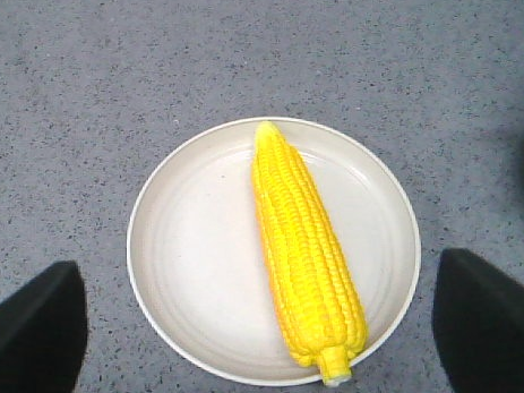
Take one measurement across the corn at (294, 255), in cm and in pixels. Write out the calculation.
Actual span: about 4.7 cm
Edge pixels: (266, 265), (338, 240)
Span in pixels = sqrt((338 - 266)^2 + (265 - 240)^2) = 76 px
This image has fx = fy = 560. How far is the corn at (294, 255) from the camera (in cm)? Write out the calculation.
Distance = focal length * actual span / span in pixels = 560 * 4.7 / 76 = 34.6 cm
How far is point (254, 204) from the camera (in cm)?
41.1
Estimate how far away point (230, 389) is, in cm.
34.5
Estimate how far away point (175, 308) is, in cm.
36.0
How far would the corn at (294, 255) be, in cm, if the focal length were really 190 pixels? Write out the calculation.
Distance = focal length * actual span / span in pixels = 190 * 4.7 / 76 = 11.8 cm
